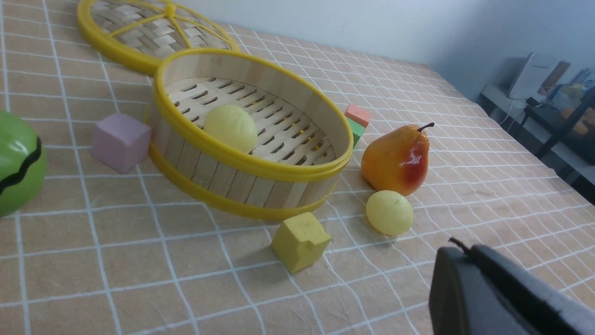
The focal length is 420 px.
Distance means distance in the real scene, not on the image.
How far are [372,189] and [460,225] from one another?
0.429 feet

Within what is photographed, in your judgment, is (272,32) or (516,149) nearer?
(272,32)

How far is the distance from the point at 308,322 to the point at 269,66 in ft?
1.082

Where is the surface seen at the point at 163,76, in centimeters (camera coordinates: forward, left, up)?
(42.2, 13.6, 9.7)

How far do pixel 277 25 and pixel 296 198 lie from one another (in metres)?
0.514

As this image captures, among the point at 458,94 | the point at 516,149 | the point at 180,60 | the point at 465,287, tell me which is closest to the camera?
the point at 465,287

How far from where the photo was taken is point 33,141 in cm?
28.3

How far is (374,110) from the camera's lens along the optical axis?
0.743 metres

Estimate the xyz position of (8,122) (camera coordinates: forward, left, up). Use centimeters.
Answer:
(27.2, 18.8, 3.3)

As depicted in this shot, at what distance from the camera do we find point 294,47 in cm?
82.2

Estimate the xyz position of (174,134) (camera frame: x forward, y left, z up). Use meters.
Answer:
(0.373, 0.111, 0.034)

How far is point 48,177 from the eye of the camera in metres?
0.339

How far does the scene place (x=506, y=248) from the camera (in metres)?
0.562

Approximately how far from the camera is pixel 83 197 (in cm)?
33.8

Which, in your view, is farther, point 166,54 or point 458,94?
point 458,94

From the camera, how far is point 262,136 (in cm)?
47.4

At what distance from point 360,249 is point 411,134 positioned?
0.533ft

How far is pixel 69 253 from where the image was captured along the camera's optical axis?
0.296 m

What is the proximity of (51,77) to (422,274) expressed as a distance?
1.446 ft

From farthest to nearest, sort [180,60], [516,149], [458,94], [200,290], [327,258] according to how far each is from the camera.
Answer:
[458,94] > [516,149] > [180,60] > [327,258] > [200,290]

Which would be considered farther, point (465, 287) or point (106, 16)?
point (106, 16)

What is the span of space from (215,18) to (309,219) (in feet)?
1.660

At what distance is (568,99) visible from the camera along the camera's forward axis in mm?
1391
